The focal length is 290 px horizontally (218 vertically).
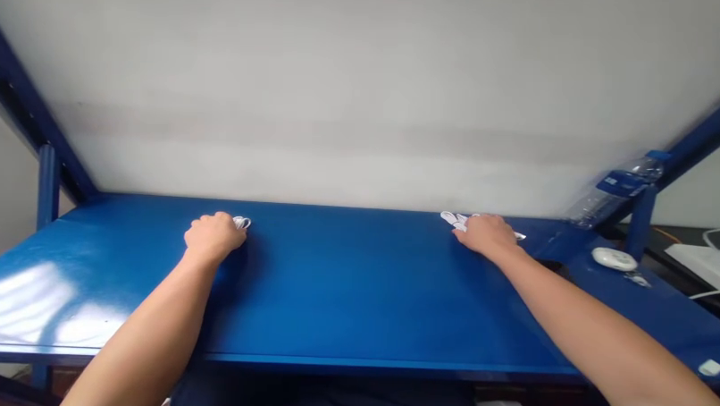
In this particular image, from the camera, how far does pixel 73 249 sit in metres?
0.42

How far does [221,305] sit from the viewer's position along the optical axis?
39.5 cm

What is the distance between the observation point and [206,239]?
0.38m

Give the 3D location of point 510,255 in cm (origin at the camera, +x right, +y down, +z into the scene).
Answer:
(22.0, 10.7, 46.2)

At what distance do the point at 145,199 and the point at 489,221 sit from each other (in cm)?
70.5

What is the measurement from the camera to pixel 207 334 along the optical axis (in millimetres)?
365

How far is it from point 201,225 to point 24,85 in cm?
41.7

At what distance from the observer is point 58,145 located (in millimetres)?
475

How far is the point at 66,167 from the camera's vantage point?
499 millimetres

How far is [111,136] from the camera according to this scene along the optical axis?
47.0 cm

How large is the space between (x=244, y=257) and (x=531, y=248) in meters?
0.68

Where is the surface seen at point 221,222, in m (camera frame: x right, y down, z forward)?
(-0.218, 0.040, 0.420)

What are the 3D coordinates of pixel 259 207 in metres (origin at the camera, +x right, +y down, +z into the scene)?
(-0.226, 0.013, 0.606)

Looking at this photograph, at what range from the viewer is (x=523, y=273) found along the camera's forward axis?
0.43 meters

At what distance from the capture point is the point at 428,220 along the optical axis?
631mm

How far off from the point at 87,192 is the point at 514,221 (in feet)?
3.13
